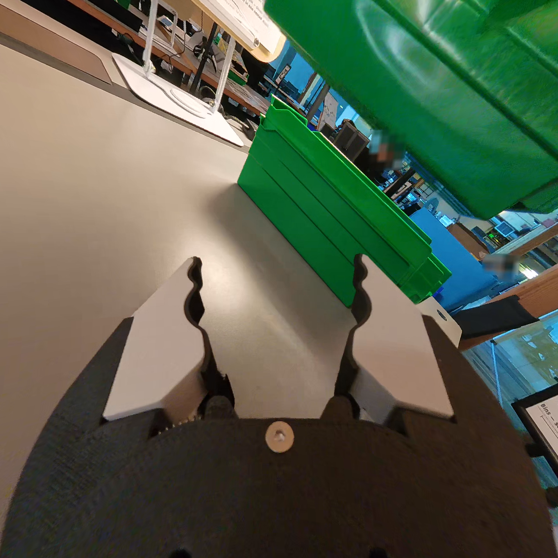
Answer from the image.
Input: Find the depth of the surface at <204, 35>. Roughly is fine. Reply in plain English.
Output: It's roughly 60 inches from the lens.
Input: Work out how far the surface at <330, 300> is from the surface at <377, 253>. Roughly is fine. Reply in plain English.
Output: My estimate is 3 inches.
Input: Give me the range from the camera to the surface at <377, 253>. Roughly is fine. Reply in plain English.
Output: 11 inches, roughly.
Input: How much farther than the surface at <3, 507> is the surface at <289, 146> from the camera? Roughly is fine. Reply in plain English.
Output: Approximately 9 inches.
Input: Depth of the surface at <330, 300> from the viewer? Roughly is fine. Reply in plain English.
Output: Estimated at 13 inches.
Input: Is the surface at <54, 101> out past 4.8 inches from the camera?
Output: Yes.
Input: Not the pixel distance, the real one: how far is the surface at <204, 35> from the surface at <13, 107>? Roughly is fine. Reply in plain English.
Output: They're about 78 inches apart.
